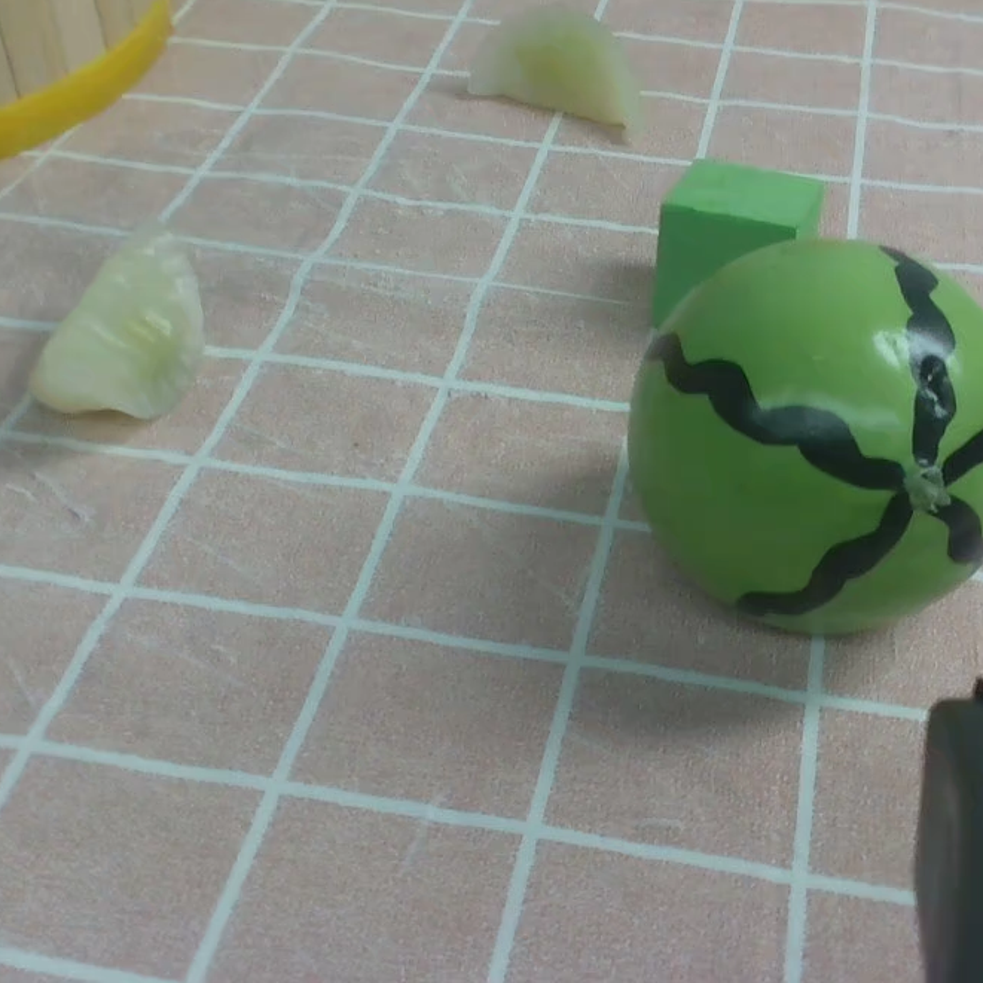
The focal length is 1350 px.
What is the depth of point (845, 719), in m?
0.264
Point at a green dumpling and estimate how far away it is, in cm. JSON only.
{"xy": [125, 336], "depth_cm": 32.1}
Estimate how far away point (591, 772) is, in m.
0.254
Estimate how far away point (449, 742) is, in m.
0.258
